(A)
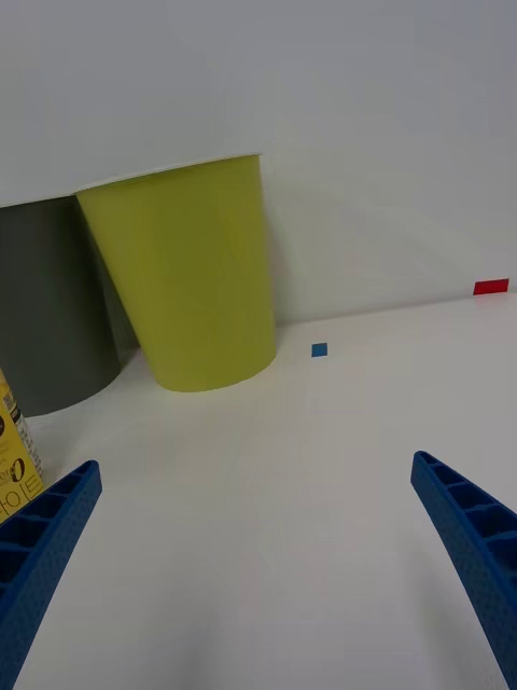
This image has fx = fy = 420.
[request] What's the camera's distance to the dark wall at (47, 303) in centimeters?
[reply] 45 centimetres.
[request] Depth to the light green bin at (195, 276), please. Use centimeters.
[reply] 41 centimetres.
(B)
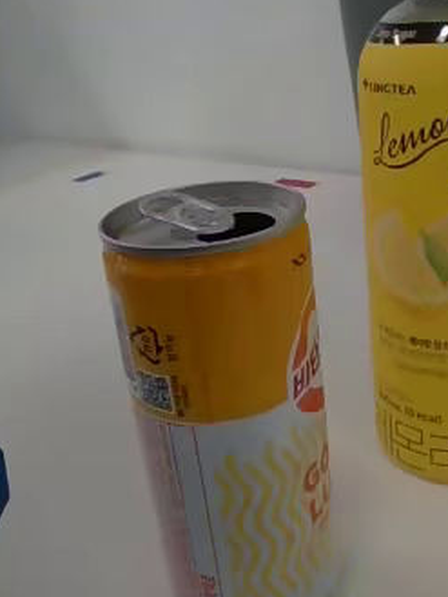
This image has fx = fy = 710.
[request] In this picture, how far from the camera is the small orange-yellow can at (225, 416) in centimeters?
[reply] 17 centimetres.
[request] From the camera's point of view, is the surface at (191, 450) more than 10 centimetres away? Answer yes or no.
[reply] Yes.
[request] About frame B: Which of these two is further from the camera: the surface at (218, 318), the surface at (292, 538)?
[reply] The surface at (292, 538).
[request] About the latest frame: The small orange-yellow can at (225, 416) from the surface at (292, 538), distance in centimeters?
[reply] 5 centimetres.
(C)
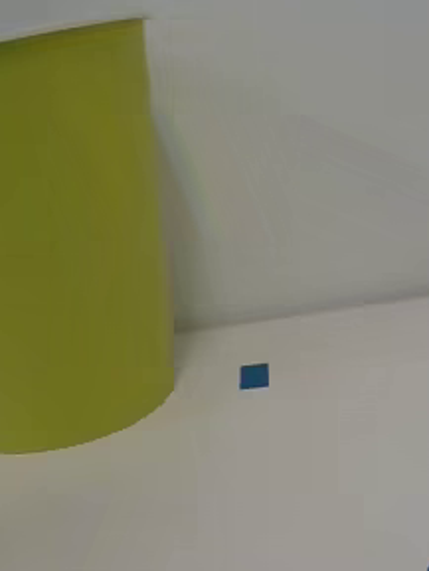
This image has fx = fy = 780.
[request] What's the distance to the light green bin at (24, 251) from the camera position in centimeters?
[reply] 41 centimetres.
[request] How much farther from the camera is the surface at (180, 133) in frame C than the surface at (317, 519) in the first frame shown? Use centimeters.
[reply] 30 centimetres.
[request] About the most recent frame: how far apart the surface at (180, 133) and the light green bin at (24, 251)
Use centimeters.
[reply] 20 centimetres.
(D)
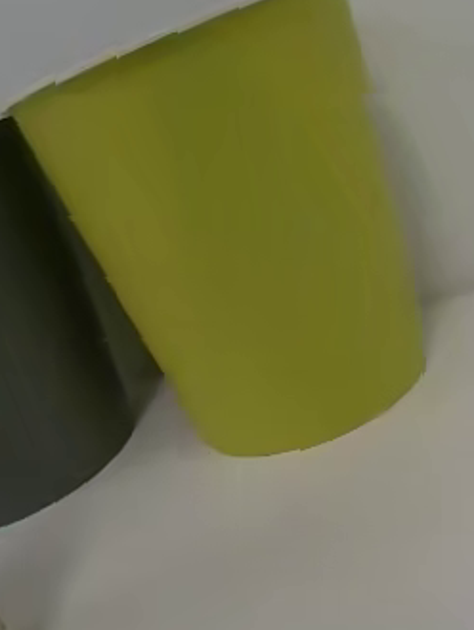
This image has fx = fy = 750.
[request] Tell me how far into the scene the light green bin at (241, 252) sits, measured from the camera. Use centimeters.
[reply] 38 centimetres.
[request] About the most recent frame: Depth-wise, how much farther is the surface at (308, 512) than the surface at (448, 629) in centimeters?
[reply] 10 centimetres.
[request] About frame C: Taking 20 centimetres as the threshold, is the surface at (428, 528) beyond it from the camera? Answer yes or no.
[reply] Yes.
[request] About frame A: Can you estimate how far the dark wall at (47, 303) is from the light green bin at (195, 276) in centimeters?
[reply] 17 centimetres.
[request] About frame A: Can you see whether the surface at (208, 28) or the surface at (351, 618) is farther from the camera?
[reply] The surface at (208, 28).
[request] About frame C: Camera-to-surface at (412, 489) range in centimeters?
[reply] 37 centimetres.
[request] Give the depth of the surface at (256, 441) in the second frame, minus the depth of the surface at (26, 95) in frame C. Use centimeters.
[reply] -21 centimetres.
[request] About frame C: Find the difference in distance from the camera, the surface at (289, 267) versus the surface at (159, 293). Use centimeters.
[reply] 12 centimetres.
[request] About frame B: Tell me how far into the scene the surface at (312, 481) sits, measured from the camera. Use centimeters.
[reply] 20 centimetres.
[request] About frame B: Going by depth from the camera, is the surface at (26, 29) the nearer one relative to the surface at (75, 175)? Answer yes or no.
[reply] No.
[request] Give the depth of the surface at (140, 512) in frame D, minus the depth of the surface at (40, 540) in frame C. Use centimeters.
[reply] 6 centimetres.
